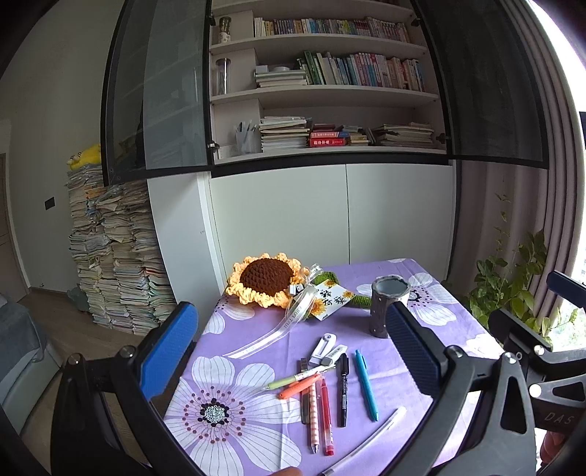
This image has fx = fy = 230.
- Which one is more in the foreground, the purple flowered tablecloth seen at (256, 330) or the crocheted sunflower seen at (266, 278)?
- the purple flowered tablecloth
- Which has the larger distance to the camera, the pink striped pen seen at (312, 417) or the card seen at (332, 298)?
- the card
- Find the real distance, not the image one, between the purple flowered tablecloth seen at (256, 330) and the pink striped pen seen at (312, 417). [centimeters]
- about 23.4cm
- Between the orange pen seen at (299, 386) and the spot at pixel (212, 252), which is further from where the shot was taken?
- the spot at pixel (212, 252)
- How far are the orange pen seen at (299, 386) and the crocheted sunflower seen at (266, 278) from each other in centimeters?
- about 27.5cm
